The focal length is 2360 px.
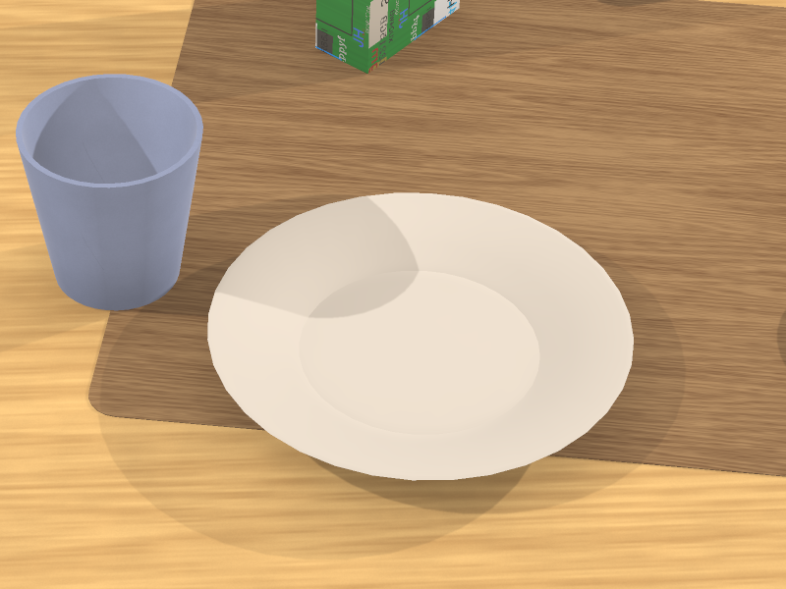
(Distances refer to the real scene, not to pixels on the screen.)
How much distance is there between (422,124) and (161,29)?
0.171 metres

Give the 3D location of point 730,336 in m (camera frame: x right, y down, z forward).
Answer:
(0.168, 0.021, 1.175)

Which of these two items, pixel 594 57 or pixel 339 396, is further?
pixel 594 57

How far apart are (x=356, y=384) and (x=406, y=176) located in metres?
0.168

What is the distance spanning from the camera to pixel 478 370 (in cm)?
114.4

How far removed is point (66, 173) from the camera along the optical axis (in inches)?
46.64

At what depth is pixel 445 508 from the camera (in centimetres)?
108.0

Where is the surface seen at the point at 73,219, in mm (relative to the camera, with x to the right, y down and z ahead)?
(-153, -36, 1125)

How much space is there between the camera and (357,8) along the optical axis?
130.5cm

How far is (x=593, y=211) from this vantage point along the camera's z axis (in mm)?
1245

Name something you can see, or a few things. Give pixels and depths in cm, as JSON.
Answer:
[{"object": "cup", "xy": [112, 222], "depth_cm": 112.3}]

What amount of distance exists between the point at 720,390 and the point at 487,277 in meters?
0.133

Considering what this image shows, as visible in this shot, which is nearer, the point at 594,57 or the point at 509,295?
the point at 509,295

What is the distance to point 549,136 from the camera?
50.86 inches

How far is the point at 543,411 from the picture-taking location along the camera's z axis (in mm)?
1115

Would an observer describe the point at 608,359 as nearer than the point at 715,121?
Yes

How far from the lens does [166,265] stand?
116.6 cm

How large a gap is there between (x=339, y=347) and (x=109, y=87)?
0.173 m
